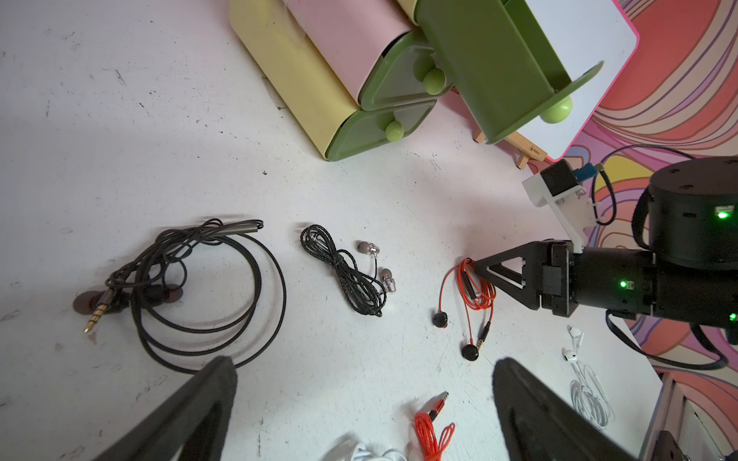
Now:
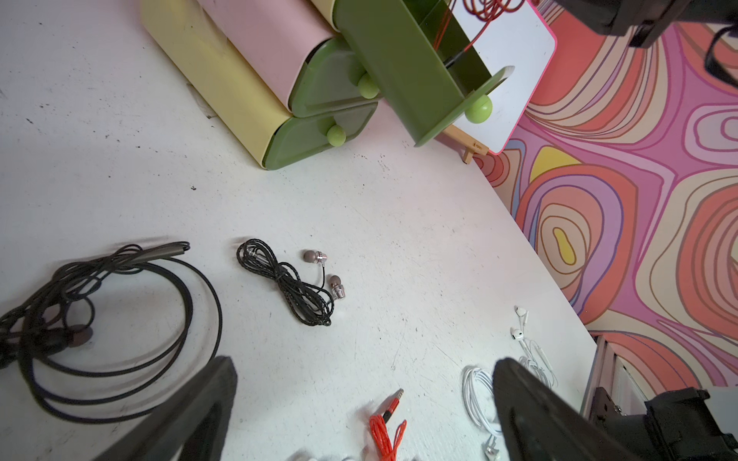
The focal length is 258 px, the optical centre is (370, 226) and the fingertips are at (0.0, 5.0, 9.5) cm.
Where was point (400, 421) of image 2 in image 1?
[447, 423]
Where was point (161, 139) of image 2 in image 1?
[239, 126]
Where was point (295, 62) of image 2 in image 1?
[370, 56]
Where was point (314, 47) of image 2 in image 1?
[391, 41]
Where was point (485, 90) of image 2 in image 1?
[575, 85]
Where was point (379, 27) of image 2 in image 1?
[464, 19]
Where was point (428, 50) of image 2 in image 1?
[518, 42]
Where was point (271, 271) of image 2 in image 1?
[330, 256]
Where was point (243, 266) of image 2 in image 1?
[305, 250]
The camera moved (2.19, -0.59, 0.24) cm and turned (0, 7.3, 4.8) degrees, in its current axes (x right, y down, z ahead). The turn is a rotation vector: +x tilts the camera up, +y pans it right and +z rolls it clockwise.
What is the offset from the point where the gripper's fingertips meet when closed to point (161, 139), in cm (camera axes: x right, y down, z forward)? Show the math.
In image 1: (239, 126)
Lens distortion: small
With the camera's turn undone = (239, 126) rotated by (0, -7.3, -4.8) degrees = (186, 132)
Shift in x = 186 − 161 = 25 px
Pixels from centre = 186 − 370 = -184 px
Depth = (focal length × move right − pixels from centre × move ahead) / shift = (258 × 2.19 − (-184) × 0.24) / 25 = (565.02 − (-44.16)) / 25 = 609.18 / 25 = 24.4 cm
Right of the camera ≈ -19.8 cm
Down from the camera ≈ -7.7 cm
From the fingertips = (right, down, depth) − fingertips = (-19.8, -7.7, 24.4) − (0.0, 5.0, 9.5) = (-19.8, -12.7, 14.9) cm
If I closed now, would that point be between the fingertips? no
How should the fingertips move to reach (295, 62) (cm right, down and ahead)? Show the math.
In image 1: (370, 56)
Lens distortion: small
With the camera's turn undone = (370, 56) rotated by (0, -7.3, -4.8) degrees = (323, 56)
Shift in x = 323 − 295 = 28 px
Pixels from centre = 323 − 370 = -47 px
Depth = (focal length × move right − pixels from centre × move ahead) / shift = (258 × 2.19 − (-47) × 0.24) / 28 = (565.02 − (-11.28)) / 28 = 576.3 / 28 = 20.6 cm
Right of the camera ≈ -6.0 cm
Down from the camera ≈ -12.3 cm
From the fingertips = (right, down, depth) − fingertips = (-6.0, -12.3, 20.6) − (0.0, 5.0, 9.5) = (-6.0, -17.3, 11.1) cm
If I closed now, would that point be between the fingertips? no
